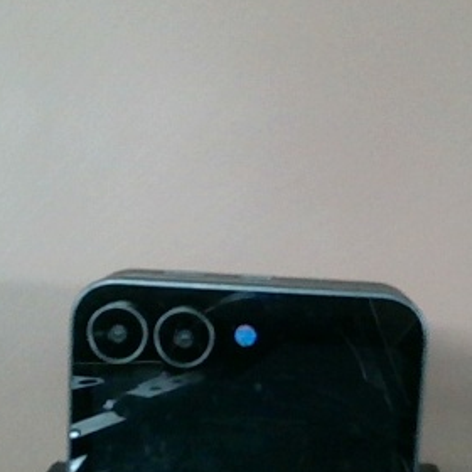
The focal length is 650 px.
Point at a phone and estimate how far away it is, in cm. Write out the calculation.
Location: (245, 435)
Edge pixels: (70, 460), (416, 469)
Size in pixels = √((416 − 70)² + (469 − 460)²) = 346 px
True size ≈ 7.2 cm
Depth = focal length × true size / size in pixels = 650 × 7.2 / 346 = 13.5 cm
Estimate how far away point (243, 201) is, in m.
0.240
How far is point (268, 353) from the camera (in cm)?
13.2
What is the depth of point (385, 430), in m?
0.134
